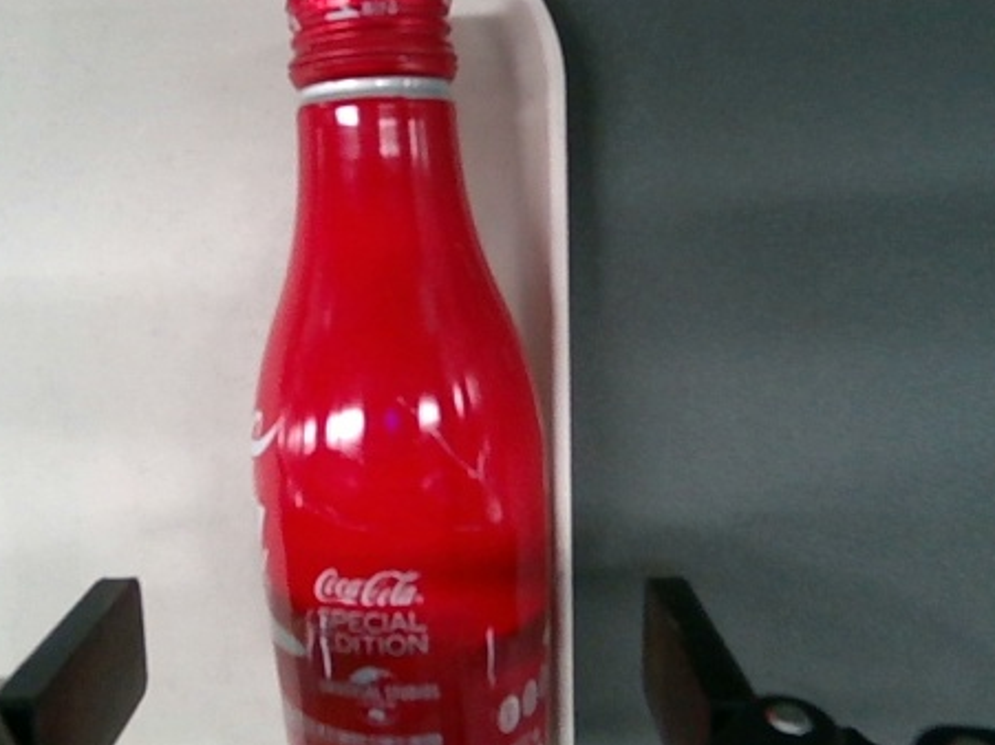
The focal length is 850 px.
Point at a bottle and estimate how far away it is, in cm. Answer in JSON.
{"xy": [396, 433], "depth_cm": 14.1}
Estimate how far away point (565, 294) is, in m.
0.18
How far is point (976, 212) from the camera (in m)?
0.17
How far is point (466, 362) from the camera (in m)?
0.15
